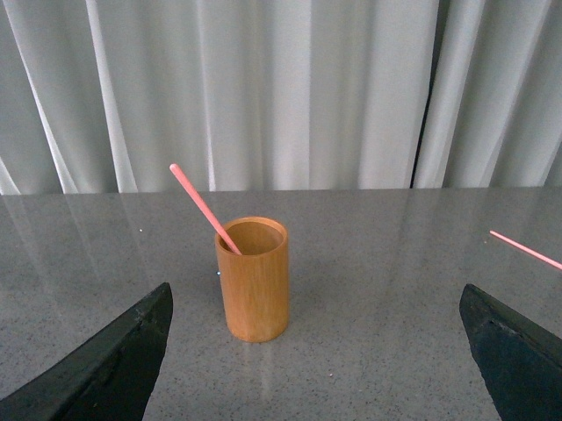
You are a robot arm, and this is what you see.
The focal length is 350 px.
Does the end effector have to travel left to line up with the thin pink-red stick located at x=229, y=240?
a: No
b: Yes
b
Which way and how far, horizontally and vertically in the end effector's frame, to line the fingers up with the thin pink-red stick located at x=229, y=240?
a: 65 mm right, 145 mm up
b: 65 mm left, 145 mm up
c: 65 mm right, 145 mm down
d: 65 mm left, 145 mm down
d
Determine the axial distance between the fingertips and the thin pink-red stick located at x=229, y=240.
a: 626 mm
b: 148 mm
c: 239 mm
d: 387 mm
c
